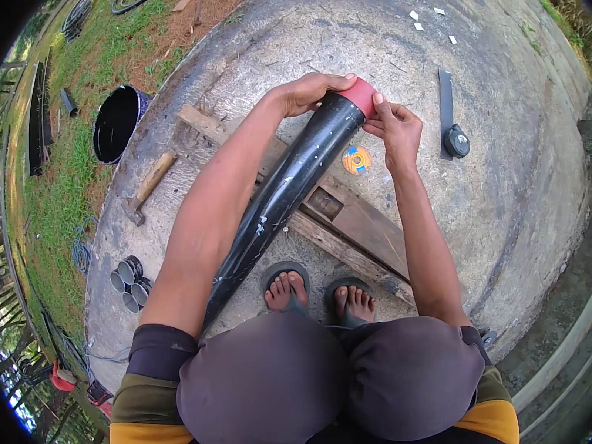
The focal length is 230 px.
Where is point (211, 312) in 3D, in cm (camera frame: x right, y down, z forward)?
(-16.4, 17.2, 38.9)

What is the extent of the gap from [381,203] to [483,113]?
1.210 ft

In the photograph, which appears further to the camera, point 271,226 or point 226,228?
point 271,226

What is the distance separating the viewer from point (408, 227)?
31.5 cm

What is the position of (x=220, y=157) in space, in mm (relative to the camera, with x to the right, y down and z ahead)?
(-88, -75, 249)

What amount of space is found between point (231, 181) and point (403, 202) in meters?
0.242

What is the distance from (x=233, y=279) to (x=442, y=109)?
1.821 ft

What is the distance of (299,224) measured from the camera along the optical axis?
417mm

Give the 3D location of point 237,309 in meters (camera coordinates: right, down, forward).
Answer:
(-0.148, 0.217, 0.524)

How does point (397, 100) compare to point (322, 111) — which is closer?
point (322, 111)

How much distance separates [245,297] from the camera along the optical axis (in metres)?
0.514

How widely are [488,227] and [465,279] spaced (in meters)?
0.149

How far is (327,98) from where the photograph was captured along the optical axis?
309 millimetres

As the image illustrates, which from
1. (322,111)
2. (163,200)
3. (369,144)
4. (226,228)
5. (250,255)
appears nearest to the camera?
(226,228)

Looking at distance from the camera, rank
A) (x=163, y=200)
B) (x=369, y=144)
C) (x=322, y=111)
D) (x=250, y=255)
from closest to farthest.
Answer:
(x=322, y=111), (x=250, y=255), (x=369, y=144), (x=163, y=200)

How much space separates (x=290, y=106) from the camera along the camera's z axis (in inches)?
11.32

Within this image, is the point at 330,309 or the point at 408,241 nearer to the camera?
the point at 408,241

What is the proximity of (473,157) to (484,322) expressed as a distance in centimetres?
50.8

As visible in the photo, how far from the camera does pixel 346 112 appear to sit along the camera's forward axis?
298mm

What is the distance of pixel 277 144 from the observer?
0.384 metres

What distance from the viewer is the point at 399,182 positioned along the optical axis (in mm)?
309

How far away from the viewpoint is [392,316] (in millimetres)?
502

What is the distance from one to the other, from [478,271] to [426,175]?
311 mm
